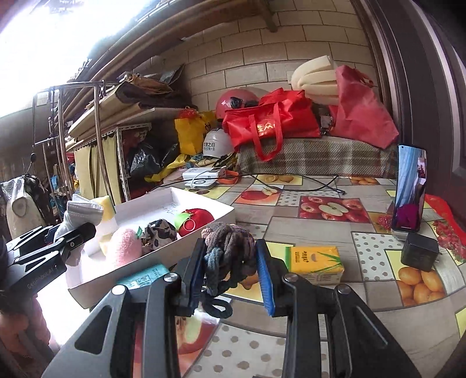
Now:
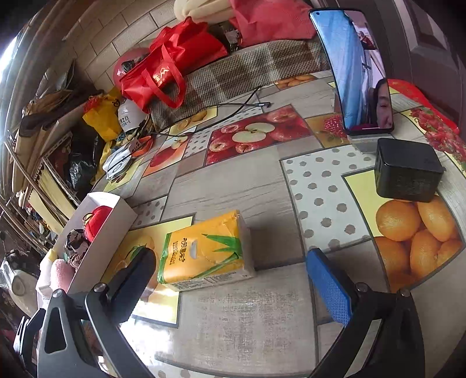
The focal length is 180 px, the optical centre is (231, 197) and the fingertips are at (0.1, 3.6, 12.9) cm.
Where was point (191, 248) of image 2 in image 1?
[312, 257]
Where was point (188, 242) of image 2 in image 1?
[308, 253]
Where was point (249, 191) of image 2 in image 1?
[331, 242]
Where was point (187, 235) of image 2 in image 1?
[306, 250]
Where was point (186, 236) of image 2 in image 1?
[305, 250]
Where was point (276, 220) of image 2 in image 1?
[348, 260]
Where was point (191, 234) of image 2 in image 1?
[308, 250]
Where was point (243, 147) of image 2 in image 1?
[327, 216]
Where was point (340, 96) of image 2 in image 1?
[395, 203]
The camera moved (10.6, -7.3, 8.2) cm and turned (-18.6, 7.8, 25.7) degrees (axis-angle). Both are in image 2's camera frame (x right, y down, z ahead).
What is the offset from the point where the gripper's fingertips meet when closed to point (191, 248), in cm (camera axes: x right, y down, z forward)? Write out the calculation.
In image 1: (312, 257)
Lens distortion: too large to triangulate
Estimated depth ≈ 12.8 cm
Right of the camera ≈ -2.9 cm
Down from the camera ≈ 3.8 cm
From the fingertips = (right, down, depth) - fingertips = (-2.9, 3.8, 12.8) - (0.1, 3.6, 12.9) = (-3.0, 0.2, -0.1) cm
Between the fingers? maybe
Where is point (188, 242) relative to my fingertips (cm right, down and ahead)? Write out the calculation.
In image 1: (308, 253)
Lens distortion: too large to triangulate
Estimated depth ≈ 13.6 cm
Right of the camera ≈ -3.4 cm
Down from the camera ≈ 3.5 cm
From the fingertips = (right, down, depth) - fingertips = (-3.4, 3.5, 13.6) - (0.1, 3.6, 12.9) = (-3.5, -0.1, 0.7) cm
Between the fingers? maybe
